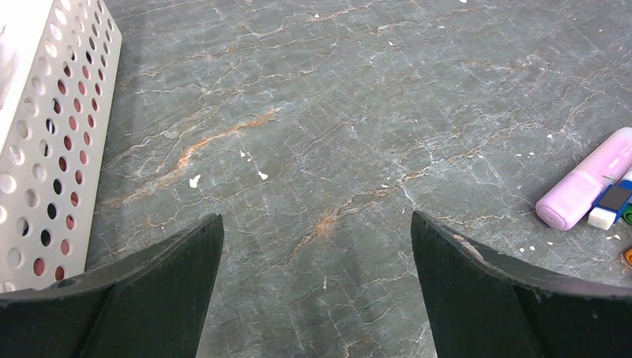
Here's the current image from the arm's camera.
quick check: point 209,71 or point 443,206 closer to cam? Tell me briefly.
Point 443,206 sits closer.
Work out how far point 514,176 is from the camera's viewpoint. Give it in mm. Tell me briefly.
It's 233 mm away.
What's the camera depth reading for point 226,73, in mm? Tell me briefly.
Close to 275 mm.
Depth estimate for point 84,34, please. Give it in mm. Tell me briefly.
222 mm.
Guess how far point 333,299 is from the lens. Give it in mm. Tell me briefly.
I'd estimate 188 mm.
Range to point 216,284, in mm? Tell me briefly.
191 mm, roughly.
